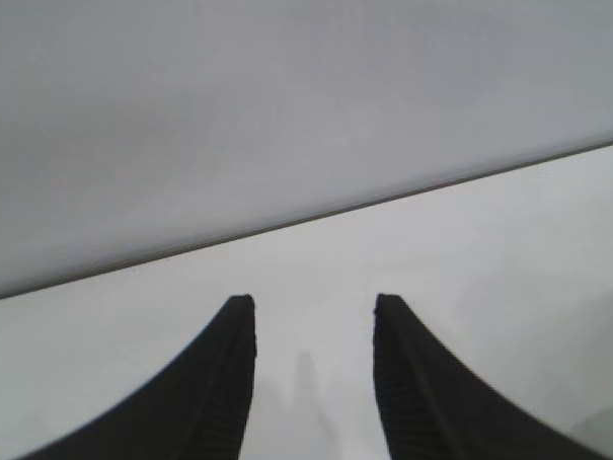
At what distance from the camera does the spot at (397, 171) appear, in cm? Approx. 33.6 cm.
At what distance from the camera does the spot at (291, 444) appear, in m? Approx. 0.260 m.
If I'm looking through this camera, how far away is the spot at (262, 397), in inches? Approx. 10.7 in.
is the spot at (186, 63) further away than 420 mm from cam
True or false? False.
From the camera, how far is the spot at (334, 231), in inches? Approx. 12.2 in.
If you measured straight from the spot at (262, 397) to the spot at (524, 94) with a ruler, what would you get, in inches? Approx. 8.9 in.
